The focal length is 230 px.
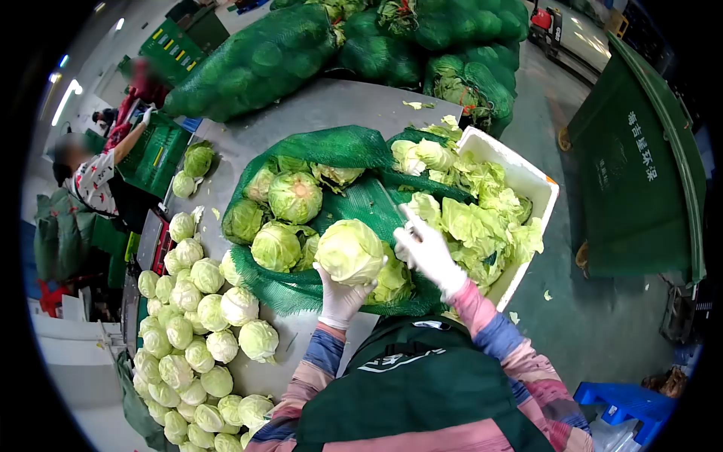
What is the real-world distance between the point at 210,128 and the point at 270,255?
0.950m

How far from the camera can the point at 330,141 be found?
569 mm

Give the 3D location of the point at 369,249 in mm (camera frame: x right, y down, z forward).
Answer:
(-2, 32, 378)

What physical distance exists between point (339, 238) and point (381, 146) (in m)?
0.306

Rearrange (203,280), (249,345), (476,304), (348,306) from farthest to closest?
(203,280) → (249,345) → (348,306) → (476,304)

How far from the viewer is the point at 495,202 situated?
0.593 metres

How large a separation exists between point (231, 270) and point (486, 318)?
633 mm

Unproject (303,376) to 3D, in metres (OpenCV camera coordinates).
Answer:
(-0.123, 0.268, 0.349)

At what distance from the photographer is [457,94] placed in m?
0.688

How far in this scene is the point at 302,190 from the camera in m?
0.571

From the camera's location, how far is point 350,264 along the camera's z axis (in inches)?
14.17

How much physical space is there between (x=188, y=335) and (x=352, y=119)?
939 mm

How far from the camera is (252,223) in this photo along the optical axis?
1.986 ft

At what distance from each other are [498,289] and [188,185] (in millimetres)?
1331

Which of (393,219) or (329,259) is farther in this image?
(393,219)

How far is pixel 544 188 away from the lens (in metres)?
0.712

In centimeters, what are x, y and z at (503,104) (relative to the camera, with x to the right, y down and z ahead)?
(49.9, -47.2, 67.3)

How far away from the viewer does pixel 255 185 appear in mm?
617

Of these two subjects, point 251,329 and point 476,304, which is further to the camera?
point 251,329

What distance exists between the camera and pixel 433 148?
596mm

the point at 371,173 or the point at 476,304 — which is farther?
the point at 371,173

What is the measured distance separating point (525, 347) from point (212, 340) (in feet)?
2.741

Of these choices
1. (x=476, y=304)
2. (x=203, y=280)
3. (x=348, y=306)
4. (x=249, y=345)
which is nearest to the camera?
(x=476, y=304)
